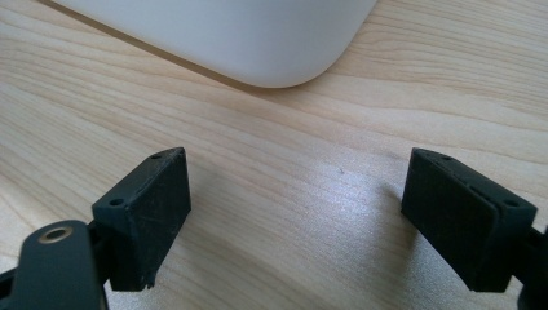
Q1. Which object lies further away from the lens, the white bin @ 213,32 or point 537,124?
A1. Point 537,124

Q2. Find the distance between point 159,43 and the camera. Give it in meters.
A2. Approximately 0.119 meters

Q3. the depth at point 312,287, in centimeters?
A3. Approximately 8.9 centimeters

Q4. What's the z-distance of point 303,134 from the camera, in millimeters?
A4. Approximately 115 millimeters

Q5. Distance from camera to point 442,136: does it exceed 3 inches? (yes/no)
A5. Yes

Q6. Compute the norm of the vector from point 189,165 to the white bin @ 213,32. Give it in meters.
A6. Approximately 0.049 meters

